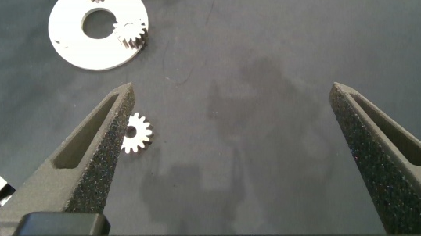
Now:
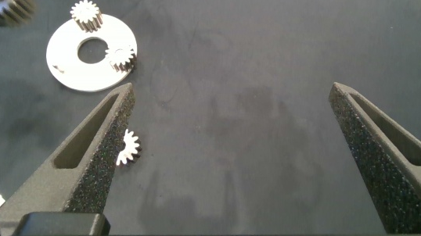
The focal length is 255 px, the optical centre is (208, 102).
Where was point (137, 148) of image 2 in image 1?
[148, 136]
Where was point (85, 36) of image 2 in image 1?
[90, 7]
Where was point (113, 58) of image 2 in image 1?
[122, 33]
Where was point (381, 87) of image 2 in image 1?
[420, 73]
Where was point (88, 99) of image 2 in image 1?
[95, 78]
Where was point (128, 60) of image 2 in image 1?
[139, 36]
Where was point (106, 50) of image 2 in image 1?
[114, 24]
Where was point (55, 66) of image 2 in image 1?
[58, 41]
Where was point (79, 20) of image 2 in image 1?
out of view
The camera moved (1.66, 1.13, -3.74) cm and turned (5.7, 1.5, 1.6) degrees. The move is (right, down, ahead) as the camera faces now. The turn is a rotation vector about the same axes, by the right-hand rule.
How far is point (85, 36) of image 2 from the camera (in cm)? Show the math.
In image 1: (90, 7)
Lens distortion: small
Without the rotation = (90, 7) rotated by (-5.7, -1.5, -1.6) degrees = (83, 37)
Shift in x = 83 − 85 = -2 px, too small to triangulate
Estimated depth ≈ 41.2 cm
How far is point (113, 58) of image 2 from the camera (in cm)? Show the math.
In image 1: (122, 33)
Lens distortion: small
Without the rotation = (122, 33) rotated by (-5.7, -1.5, -1.6) degrees = (115, 62)
Shift in y = 62 − 58 = 4 px, too small to triangulate
Estimated depth ≈ 38.3 cm
